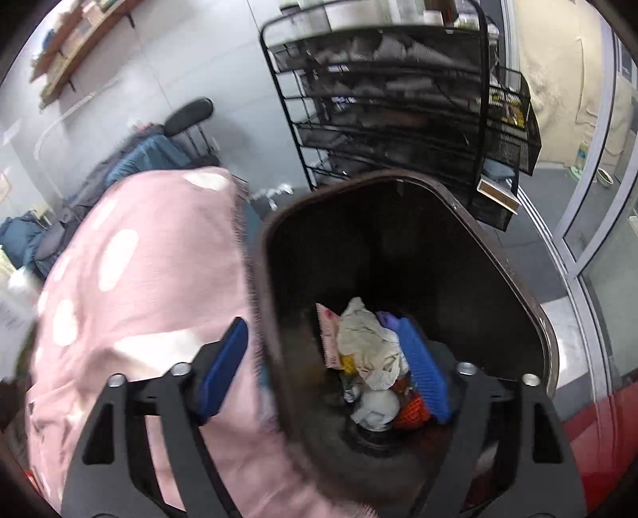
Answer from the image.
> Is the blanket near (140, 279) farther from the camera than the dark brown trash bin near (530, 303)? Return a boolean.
true
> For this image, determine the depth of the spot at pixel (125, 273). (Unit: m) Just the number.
0.171
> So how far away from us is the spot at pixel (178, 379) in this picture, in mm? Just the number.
65
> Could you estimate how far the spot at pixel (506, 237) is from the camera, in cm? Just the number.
86.1
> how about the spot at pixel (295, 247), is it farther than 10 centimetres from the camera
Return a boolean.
true
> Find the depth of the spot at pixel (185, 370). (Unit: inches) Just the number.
2.7
